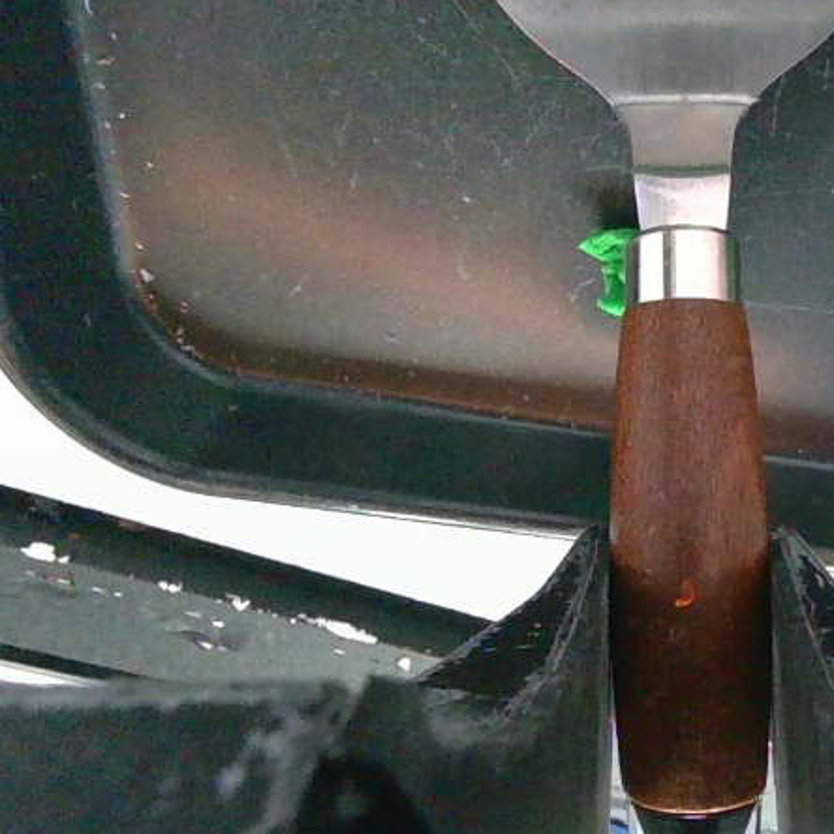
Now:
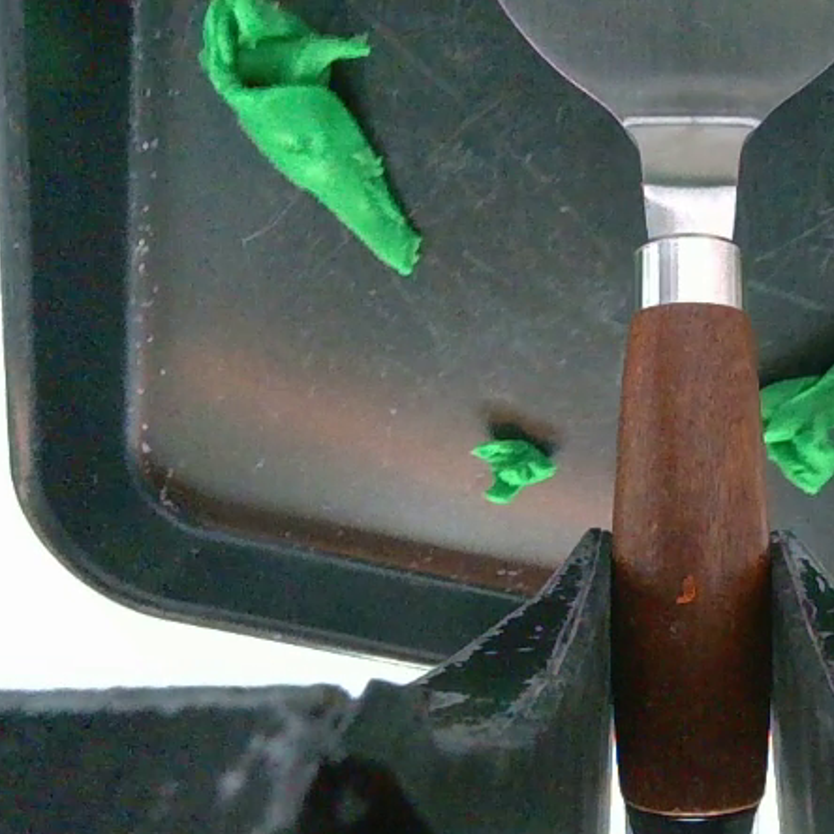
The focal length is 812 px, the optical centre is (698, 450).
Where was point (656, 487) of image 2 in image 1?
moved
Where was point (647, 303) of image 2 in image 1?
moved
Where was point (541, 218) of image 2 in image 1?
out of view
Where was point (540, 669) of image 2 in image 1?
on the gripper
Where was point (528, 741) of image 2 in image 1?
on the gripper
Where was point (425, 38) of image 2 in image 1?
out of view
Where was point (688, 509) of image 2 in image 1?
moved
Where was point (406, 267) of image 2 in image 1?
out of view
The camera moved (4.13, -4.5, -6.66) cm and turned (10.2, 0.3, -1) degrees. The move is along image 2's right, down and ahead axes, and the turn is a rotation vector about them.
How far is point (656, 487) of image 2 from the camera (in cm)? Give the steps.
Same point in image 1: it moved, so can't triangulate
Depth by eye: about 12.3 cm
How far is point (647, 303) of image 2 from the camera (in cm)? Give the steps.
Same point in image 1: it moved, so can't triangulate
Depth by eye: about 13.3 cm
